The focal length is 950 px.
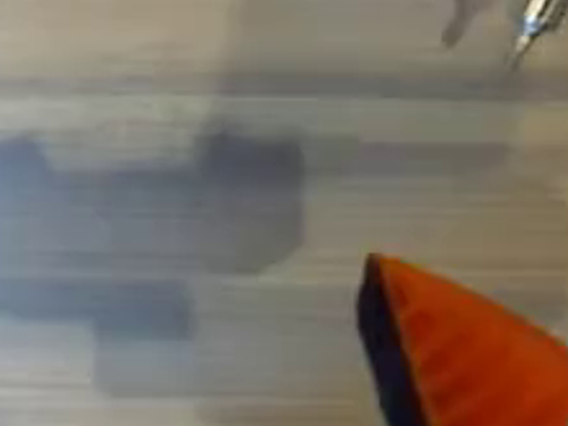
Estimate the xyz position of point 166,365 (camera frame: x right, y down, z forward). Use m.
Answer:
(-0.037, 0.048, 0.295)

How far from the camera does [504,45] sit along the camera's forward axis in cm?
28.0

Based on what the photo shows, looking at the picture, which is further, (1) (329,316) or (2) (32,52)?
(1) (329,316)

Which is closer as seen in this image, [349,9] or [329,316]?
[349,9]

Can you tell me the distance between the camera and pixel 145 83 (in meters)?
0.269

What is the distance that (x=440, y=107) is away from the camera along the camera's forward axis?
28.3 cm

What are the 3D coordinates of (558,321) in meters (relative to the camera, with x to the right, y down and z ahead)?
(0.083, 0.034, 0.309)

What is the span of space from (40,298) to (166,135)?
0.211 ft

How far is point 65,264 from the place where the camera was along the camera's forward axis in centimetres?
28.1

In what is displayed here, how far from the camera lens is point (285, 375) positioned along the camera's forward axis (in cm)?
30.2

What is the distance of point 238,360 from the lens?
0.298 m

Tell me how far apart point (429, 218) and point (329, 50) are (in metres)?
0.059

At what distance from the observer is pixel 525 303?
30.5cm

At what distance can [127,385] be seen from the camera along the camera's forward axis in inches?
11.64

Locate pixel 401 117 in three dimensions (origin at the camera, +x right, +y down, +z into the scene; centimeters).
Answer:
(3.2, -2.7, 28.2)

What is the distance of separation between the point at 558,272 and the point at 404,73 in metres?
0.079

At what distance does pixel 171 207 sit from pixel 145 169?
1.4 cm

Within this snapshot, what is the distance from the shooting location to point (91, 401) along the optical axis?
296 mm

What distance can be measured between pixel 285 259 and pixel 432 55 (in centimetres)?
7.2
